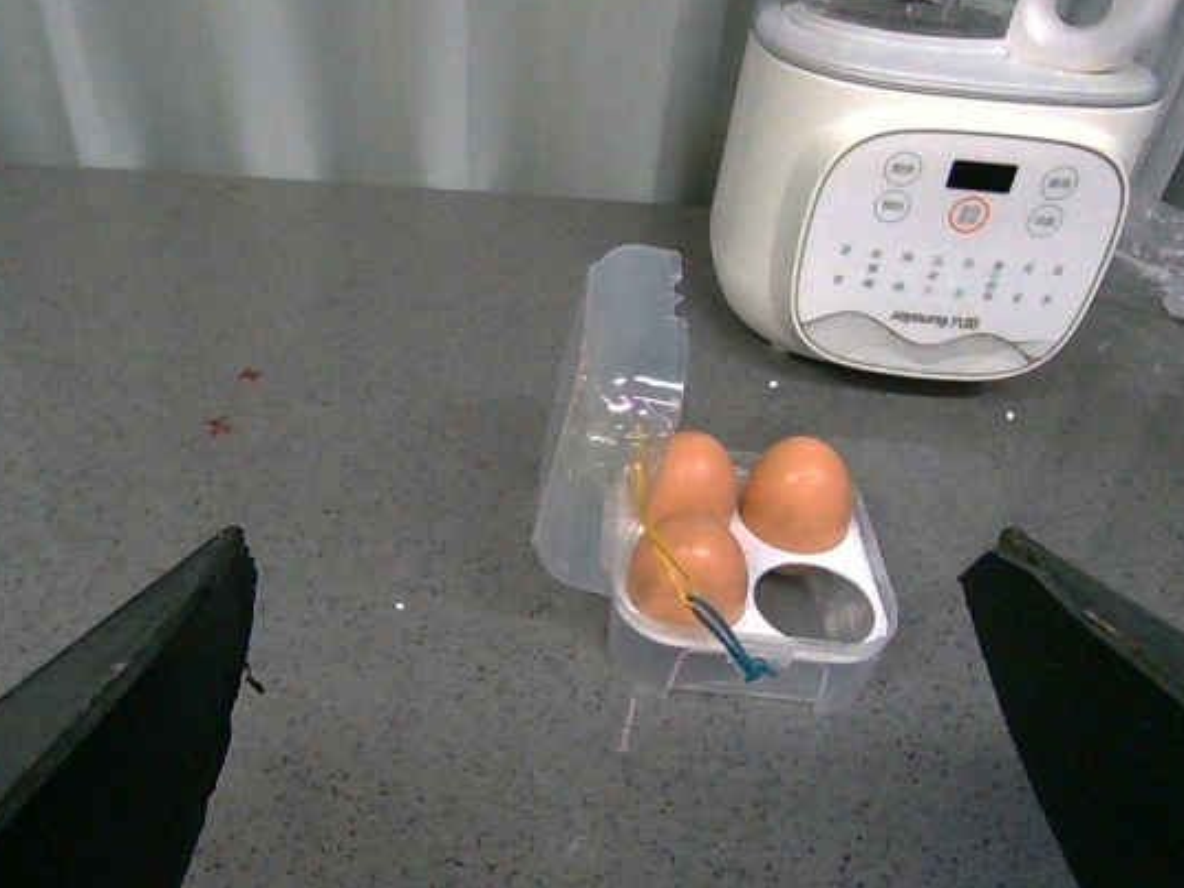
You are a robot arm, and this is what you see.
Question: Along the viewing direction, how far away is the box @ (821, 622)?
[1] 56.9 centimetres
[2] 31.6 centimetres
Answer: [2] 31.6 centimetres

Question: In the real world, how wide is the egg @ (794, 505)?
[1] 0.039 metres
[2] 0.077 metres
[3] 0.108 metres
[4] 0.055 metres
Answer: [1] 0.039 metres

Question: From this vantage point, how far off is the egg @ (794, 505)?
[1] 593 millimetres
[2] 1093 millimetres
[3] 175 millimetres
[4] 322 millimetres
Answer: [4] 322 millimetres

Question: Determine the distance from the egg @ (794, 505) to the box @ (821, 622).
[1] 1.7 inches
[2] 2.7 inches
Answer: [1] 1.7 inches

